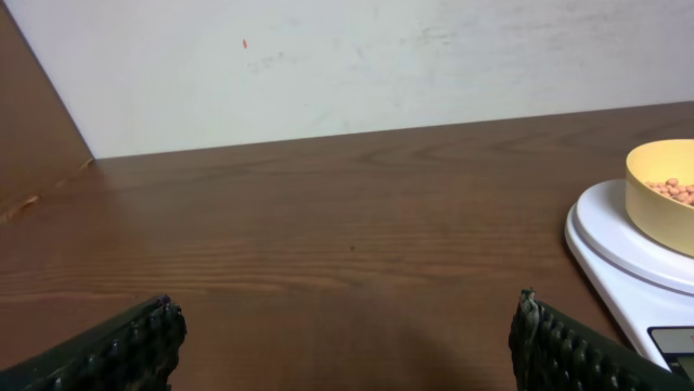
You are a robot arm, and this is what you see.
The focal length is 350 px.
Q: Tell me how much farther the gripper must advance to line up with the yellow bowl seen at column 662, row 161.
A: 21.5 cm
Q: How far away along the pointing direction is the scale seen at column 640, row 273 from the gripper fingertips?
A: 13.3 cm
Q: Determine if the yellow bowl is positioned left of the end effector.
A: no
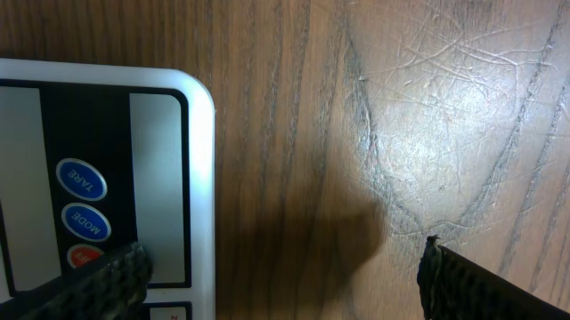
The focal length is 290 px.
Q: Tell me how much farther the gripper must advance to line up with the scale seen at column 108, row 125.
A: 1.0 cm
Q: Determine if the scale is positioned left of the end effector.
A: yes
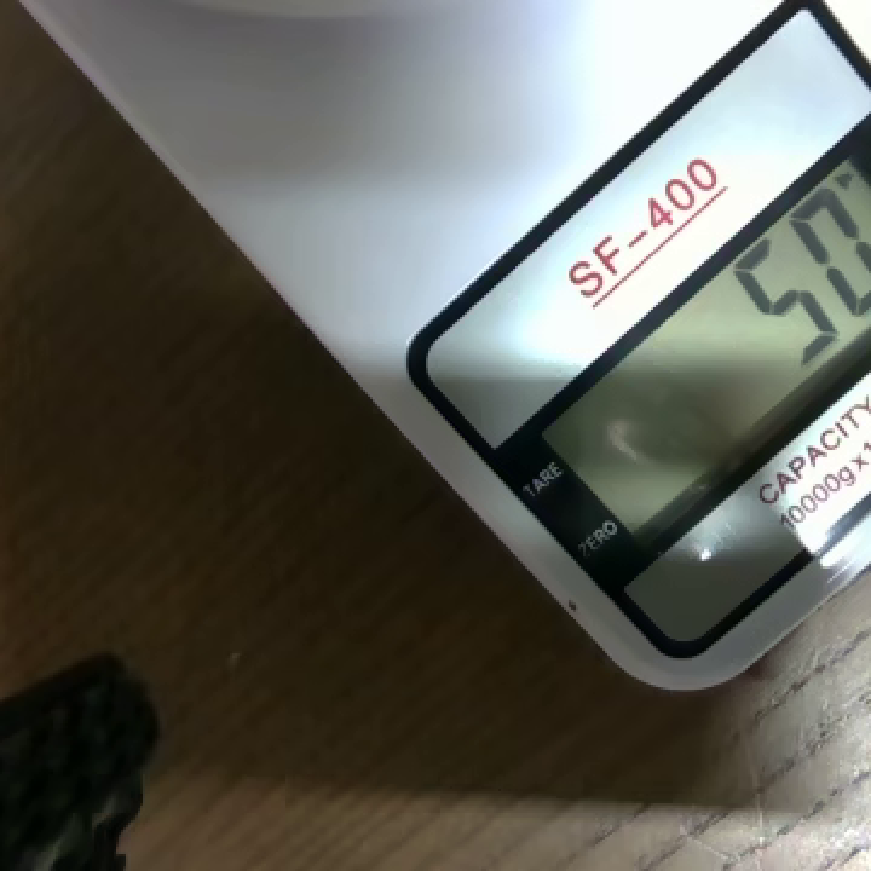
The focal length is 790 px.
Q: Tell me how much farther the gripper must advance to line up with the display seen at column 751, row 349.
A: 2.4 cm
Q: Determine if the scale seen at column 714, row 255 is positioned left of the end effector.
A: no
